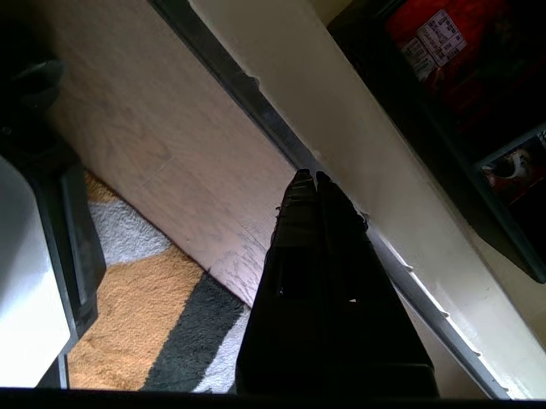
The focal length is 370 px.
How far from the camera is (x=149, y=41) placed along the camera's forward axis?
0.444 metres

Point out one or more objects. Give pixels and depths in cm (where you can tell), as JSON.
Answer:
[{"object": "box", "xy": [489, 114]}, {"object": "dark handle bar", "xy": [256, 108]}, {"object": "striped rug", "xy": [153, 318], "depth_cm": 57.2}]

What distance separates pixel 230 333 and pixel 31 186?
1.399 ft

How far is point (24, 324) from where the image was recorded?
0.931ft

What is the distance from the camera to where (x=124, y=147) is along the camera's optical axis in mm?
487

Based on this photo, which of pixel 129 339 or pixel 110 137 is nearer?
pixel 110 137

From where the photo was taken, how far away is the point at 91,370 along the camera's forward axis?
1.948ft

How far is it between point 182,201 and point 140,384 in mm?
333

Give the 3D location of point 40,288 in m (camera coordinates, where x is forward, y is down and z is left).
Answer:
(0.273, 0.063, 0.173)

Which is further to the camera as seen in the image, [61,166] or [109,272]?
[109,272]

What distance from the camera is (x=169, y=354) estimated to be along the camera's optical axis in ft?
1.959

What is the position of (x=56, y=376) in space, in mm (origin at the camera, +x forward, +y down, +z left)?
(327, 154, 193)

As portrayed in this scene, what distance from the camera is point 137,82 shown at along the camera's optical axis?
45.9cm

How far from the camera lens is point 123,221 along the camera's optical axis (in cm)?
51.6

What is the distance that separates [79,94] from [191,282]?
299 millimetres

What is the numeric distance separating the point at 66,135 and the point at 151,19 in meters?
0.182

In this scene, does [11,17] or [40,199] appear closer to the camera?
[40,199]

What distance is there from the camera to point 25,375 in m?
0.310
